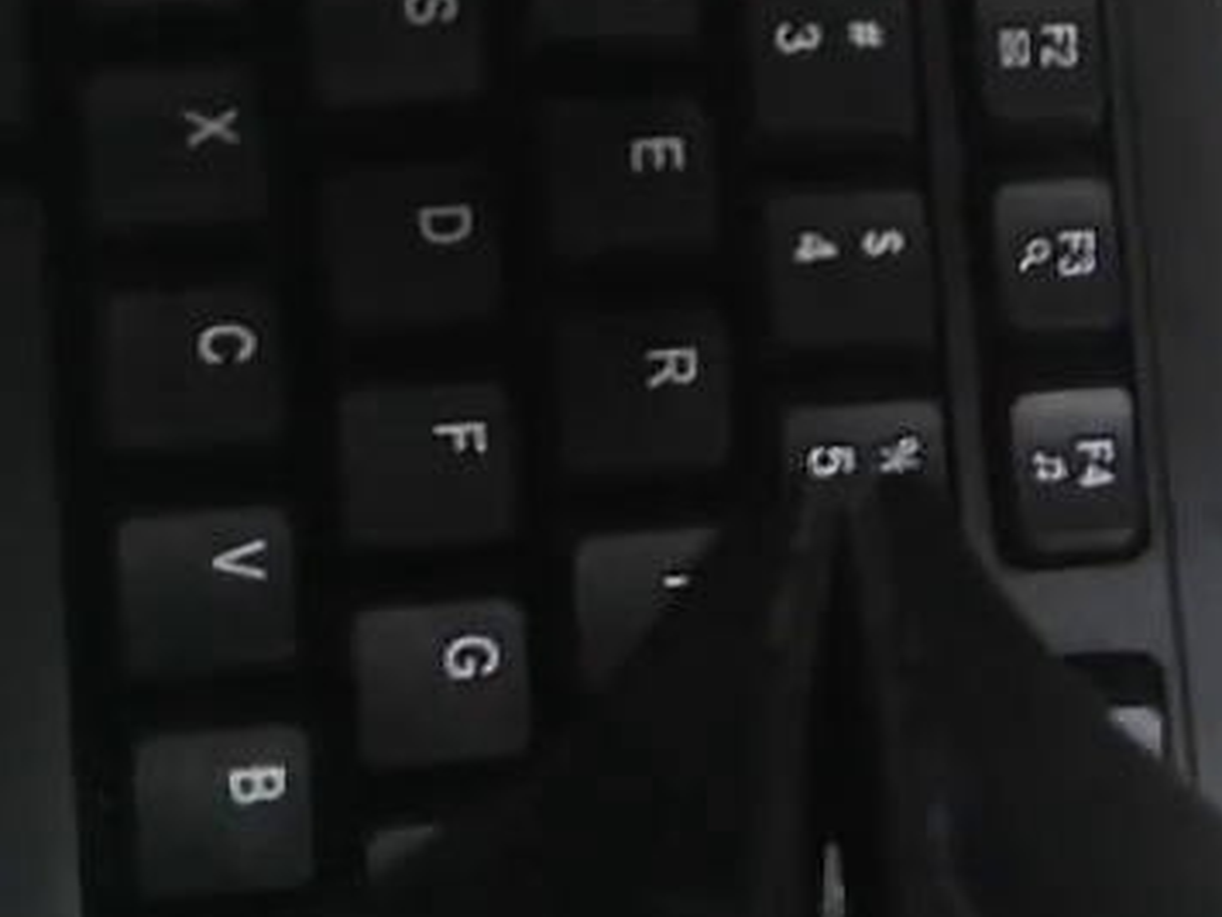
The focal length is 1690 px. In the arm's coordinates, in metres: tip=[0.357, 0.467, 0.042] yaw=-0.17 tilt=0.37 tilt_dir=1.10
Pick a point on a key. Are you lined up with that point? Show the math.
Key: pixel (217, 798)
Spot straight below the gripper: (791, 596)
Offset right in the picture ≈ -0.048 m
Offset up in the picture ≈ -0.016 m
Picture right, in the arm's axes = (cos(yaw), sin(yaw)) = (cos(-0.17), sin(-0.17)) = (0.986, -0.169)
Picture up, in the arm's axes = (-sin(yaw), cos(yaw)) = (0.169, 0.986)
Move = offset right × picture right + offset up × picture up = -0.048 × (0.986, -0.169) + (-0.016) × (0.169, 0.986) = (-0.050, -0.008) m
Target = tip + move = (0.357, 0.467) + (-0.050, -0.008) = (0.307, 0.459) m
Length of the move = √((-0.050)² + (-0.008)²) = 0.051 m
Lined up (within 0.02 m)? 0.051 ≥ 0.02, so no
